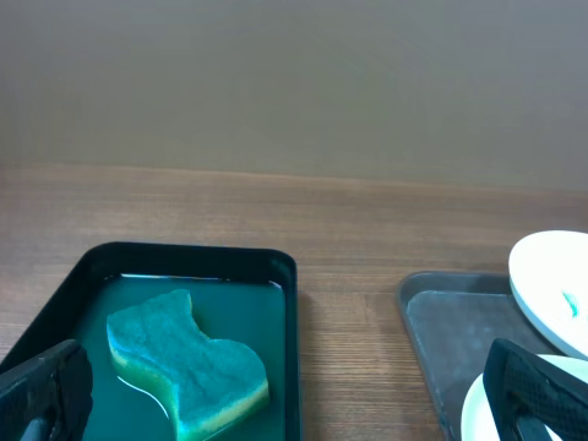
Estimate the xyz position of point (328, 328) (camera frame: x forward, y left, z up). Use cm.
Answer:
(34.5, -3.0, -9.4)

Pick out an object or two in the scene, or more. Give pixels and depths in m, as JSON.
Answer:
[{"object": "tray", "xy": [447, 337], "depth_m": 0.343}]

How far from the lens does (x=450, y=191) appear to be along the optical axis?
2.003 ft

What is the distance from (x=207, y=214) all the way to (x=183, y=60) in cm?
21.4

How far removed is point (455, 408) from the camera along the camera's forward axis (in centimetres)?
28.3

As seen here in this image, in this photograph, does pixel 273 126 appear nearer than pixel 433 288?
No

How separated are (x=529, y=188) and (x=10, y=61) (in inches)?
30.98

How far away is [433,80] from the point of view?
551 millimetres

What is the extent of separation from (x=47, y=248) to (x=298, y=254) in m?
0.27

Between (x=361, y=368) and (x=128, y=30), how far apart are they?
494mm

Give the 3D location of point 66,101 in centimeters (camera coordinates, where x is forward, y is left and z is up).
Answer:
(55.8, 32.4, 17.0)

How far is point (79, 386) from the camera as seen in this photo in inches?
3.47

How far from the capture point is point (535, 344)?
0.34m

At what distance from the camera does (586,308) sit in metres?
0.37

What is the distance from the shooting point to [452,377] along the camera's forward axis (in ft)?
1.00

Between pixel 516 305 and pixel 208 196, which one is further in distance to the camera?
pixel 208 196

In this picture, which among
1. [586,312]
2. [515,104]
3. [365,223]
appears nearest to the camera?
[586,312]

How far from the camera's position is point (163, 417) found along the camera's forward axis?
260 millimetres
